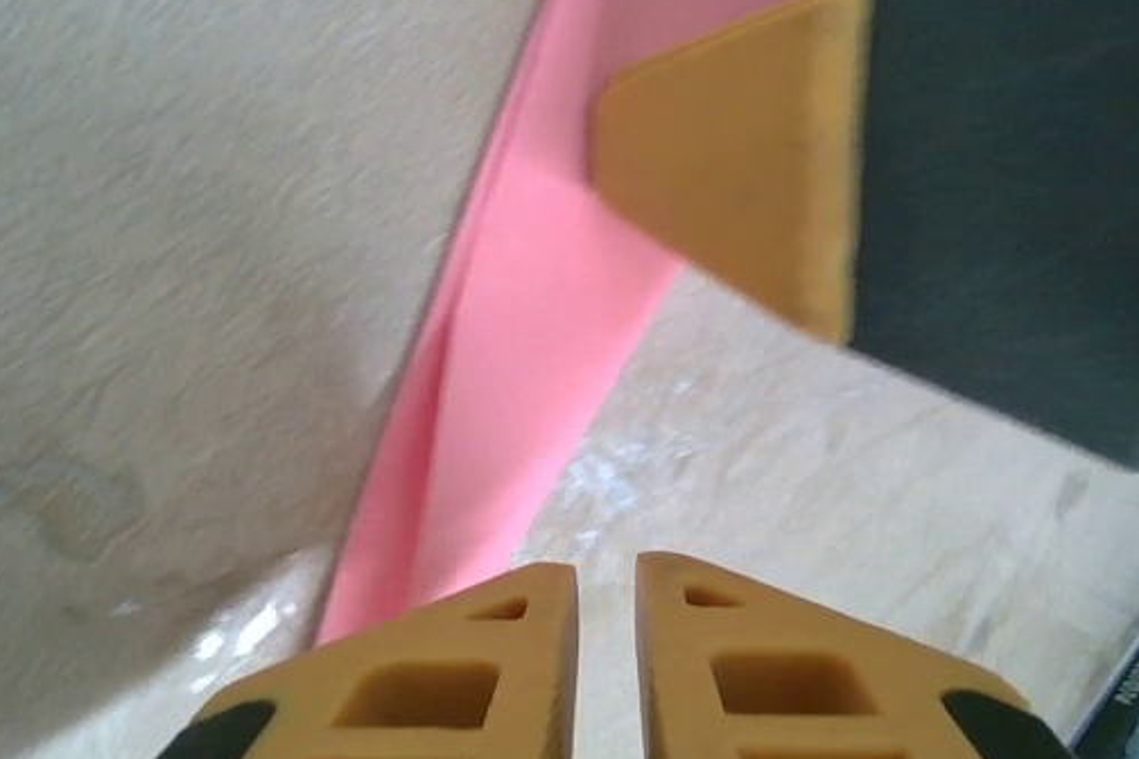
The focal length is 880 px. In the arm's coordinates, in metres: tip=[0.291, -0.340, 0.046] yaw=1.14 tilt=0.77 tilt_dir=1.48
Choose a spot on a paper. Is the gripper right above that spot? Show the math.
Paper: pixel (545, 324)
Spot straight below the gripper: (461, 506)
Offset right in the picture ≈ 0.013 m
Offset up in the picture ≈ 0.022 m
Picture right, in the arm's axes = (cos(yaw), sin(yaw)) = (cos(1.14), sin(1.14)) = (0.418, 0.909)
Picture up, in the arm's axes = (-sin(yaw), cos(yaw)) = (-0.909, 0.418)
Move = offset right × picture right + offset up × picture up = 0.013 × (0.418, 0.909) + 0.022 × (-0.909, 0.418) = (-0.015, 0.021) m
Target = tip + move = (0.291, -0.340) + (-0.015, 0.021) = (0.276, -0.319) m
Length of the move = √((-0.015)² + 0.021²) = 0.026 m
Lined up (within 0.02 m)? 0.026 ≥ 0.02, so no
